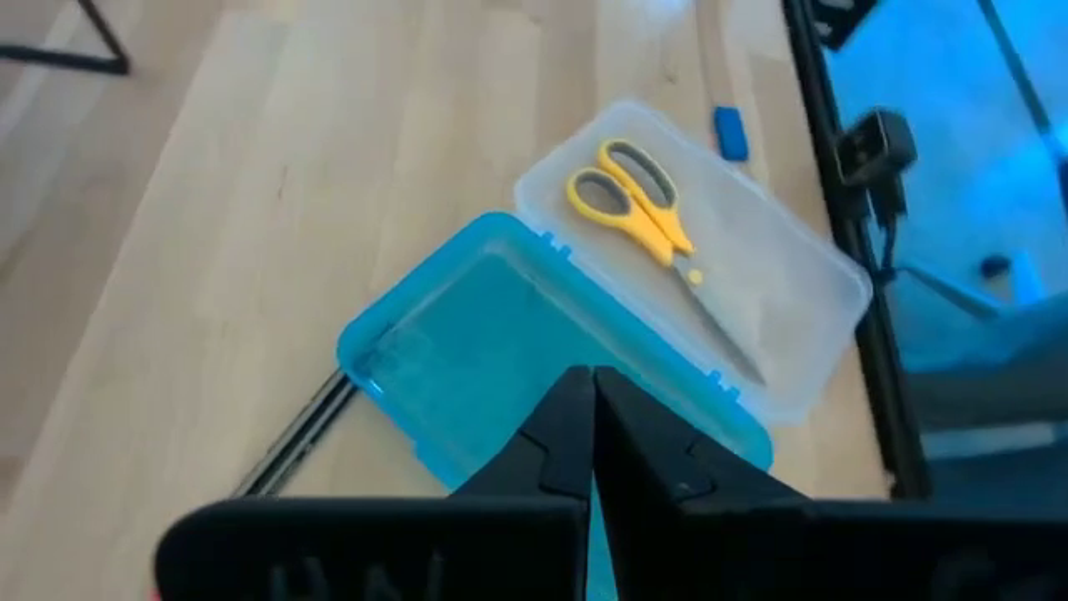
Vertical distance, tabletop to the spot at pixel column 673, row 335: 0 inches
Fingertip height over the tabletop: 8 inches
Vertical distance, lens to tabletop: 12 inches
